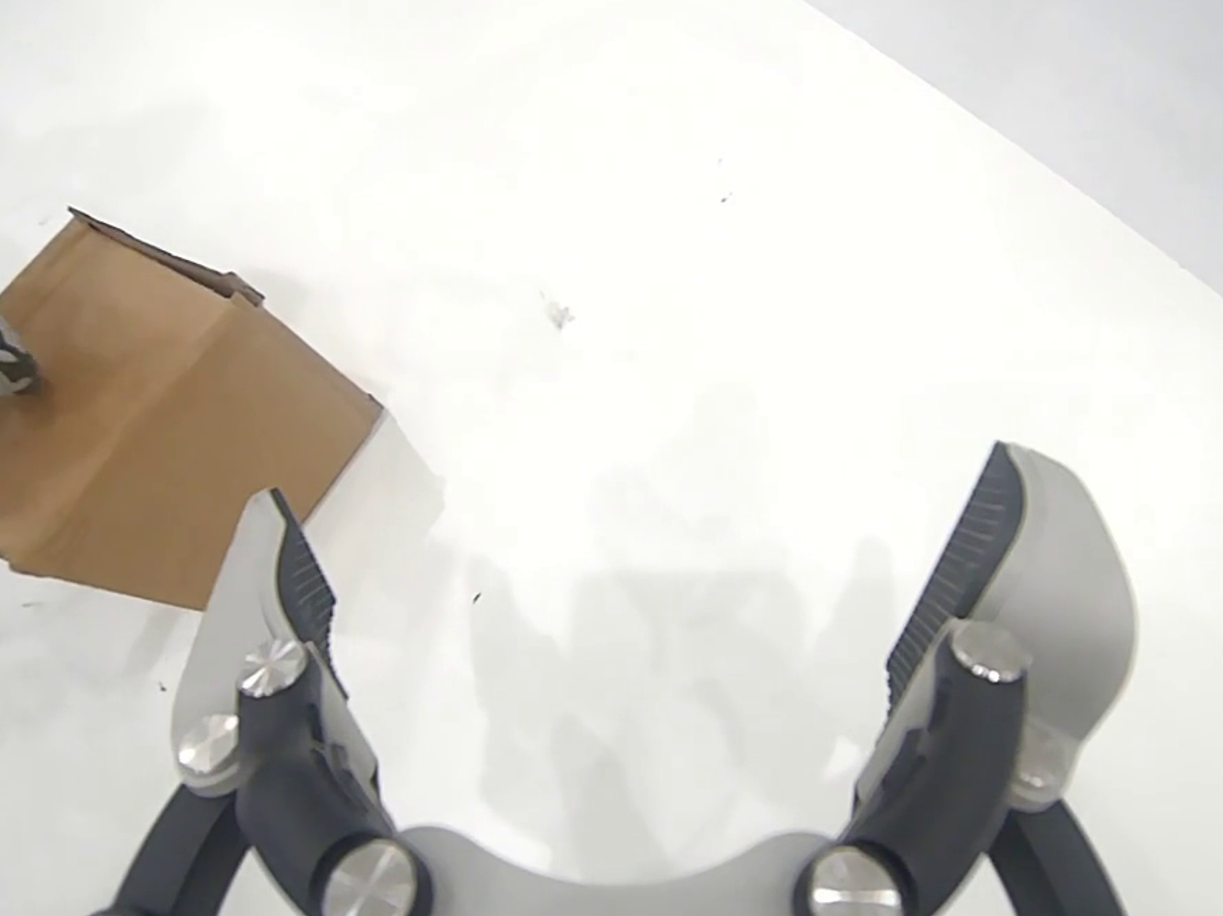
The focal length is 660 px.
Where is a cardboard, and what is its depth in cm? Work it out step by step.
Location: (176, 403)
Opposite edges: (13, 566), (253, 290)
Size in pixels = √((253 - 13)² + (566 - 290)²) = 366 px
True size ≈ 8.5 cm
Distance from the camera = focal length · true size / size in pixels = 660 · 8.5 / 366 = 15.3 cm
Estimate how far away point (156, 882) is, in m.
0.066
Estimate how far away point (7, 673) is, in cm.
21.7
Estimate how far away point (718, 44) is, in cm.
29.1
